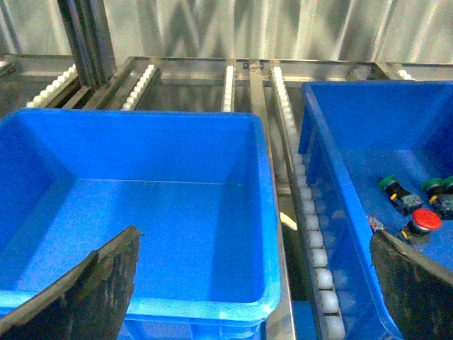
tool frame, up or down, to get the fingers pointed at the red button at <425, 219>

down

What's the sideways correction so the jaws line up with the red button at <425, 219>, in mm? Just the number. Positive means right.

300

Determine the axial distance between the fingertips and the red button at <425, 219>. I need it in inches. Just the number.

10.3

